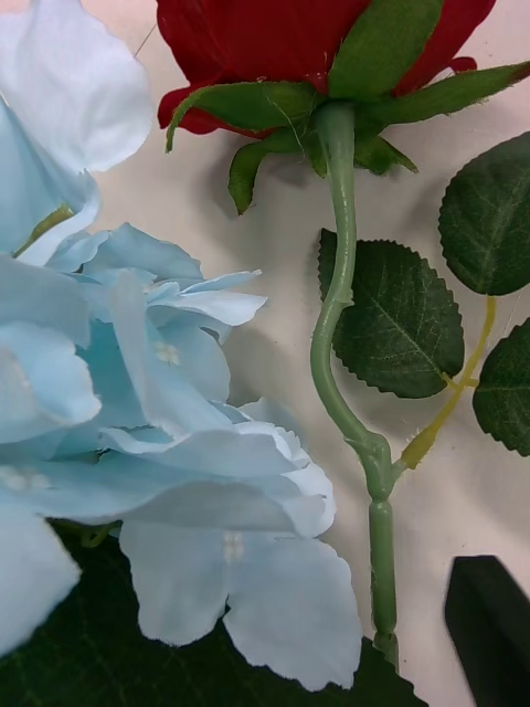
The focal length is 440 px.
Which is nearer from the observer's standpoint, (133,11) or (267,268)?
(267,268)

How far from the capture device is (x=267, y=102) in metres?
0.095

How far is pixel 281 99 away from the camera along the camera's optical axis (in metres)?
0.094

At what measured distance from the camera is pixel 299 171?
0.440 feet

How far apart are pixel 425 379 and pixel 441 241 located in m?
0.037

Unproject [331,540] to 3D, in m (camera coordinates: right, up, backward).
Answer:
(0.020, -0.051, -0.119)

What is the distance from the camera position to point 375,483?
97mm

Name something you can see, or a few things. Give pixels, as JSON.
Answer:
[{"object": "blue petals", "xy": [133, 387]}]

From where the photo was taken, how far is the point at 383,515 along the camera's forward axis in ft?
0.321

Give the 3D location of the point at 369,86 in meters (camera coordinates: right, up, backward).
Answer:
(0.023, 0.056, -0.090)

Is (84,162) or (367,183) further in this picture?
(367,183)

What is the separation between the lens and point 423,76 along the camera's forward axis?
0.305 ft

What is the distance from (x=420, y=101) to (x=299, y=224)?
4.6 cm

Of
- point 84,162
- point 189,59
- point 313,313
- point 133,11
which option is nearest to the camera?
point 84,162

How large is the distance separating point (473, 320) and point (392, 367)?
3.1 centimetres

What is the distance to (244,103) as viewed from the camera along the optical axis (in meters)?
0.096

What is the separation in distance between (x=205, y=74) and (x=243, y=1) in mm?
20

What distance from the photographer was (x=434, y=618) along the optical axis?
112 millimetres
